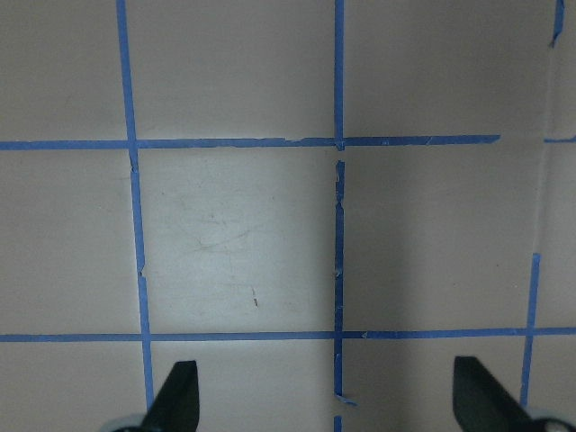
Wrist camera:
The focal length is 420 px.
Camera-to-pixel <320, 324> range? Round it. Answer in a sentence.
The range from the camera to pixel <320, 324> is 52 cm.
Please report the distance between the lens and pixel <226, 373>. Round it. Answer in a sentence.
The z-distance from the camera to pixel <226, 373> is 53 cm.
I want to know how far pixel <405, 271> is from pixel <310, 271>. Round it. Answer in a sentence.
The 3D distance between pixel <405, 271> and pixel <310, 271> comes to 12 cm.
Looking at this photo, what's the depth of pixel <490, 200>? Round it. Answer in a sentence.
In this image, the depth of pixel <490, 200> is roughly 50 cm.
From where this photo was taken, how far away is pixel <323, 265>? Round it. Answer in a sentence.
Looking through the camera, pixel <323, 265> is about 51 cm away.
